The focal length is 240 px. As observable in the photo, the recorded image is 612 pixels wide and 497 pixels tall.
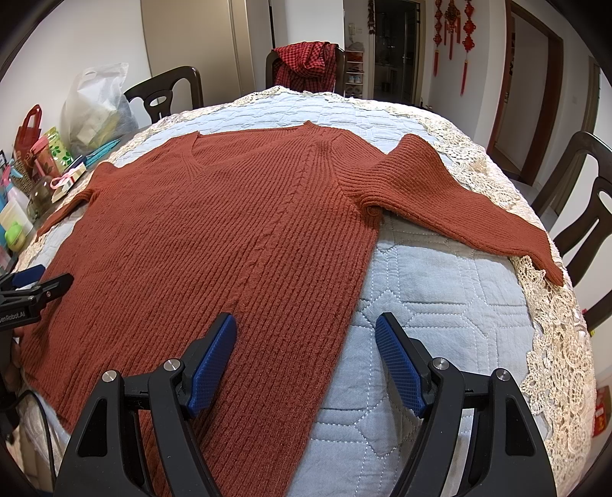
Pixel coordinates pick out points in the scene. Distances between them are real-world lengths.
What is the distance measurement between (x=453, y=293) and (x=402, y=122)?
13.09 inches

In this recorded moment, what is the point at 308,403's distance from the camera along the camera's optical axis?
8.8 centimetres

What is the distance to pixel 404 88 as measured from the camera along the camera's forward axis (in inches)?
106.91

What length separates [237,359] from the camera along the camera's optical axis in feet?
0.33

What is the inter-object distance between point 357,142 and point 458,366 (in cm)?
24.5

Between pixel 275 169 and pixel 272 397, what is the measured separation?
0.19 m

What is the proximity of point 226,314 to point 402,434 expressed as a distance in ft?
0.34

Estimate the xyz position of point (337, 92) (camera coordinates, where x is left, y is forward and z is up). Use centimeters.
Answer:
(-14.6, 83.9, 71.6)

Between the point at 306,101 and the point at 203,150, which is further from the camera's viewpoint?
the point at 306,101

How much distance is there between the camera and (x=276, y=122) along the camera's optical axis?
330mm

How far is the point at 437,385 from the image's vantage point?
61mm

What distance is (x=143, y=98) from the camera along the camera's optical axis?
2.015 feet

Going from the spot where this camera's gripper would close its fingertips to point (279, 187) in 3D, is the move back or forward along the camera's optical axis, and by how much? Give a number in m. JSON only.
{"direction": "forward", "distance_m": 0.064}

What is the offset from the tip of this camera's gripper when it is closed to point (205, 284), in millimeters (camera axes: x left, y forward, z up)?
(59, 1, 20)

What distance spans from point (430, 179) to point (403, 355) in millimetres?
150

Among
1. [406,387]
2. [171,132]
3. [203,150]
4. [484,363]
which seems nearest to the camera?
[406,387]

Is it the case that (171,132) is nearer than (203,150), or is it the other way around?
(203,150)

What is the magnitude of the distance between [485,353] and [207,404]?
0.462ft

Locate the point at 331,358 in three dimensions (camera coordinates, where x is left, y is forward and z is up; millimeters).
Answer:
(-13, 101, -47)

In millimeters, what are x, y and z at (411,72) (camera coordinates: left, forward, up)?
(-1576, 2387, 2712)

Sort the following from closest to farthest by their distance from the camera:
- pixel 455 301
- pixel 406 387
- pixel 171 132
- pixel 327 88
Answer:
pixel 406 387
pixel 455 301
pixel 171 132
pixel 327 88

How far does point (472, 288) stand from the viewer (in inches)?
4.88

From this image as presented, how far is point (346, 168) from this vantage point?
0.648 feet

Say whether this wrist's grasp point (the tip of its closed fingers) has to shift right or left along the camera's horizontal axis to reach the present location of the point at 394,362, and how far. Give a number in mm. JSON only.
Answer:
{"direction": "right", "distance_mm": 36}

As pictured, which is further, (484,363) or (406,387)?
(484,363)

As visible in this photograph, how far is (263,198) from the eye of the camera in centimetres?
18.3

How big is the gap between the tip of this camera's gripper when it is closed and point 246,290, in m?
0.04
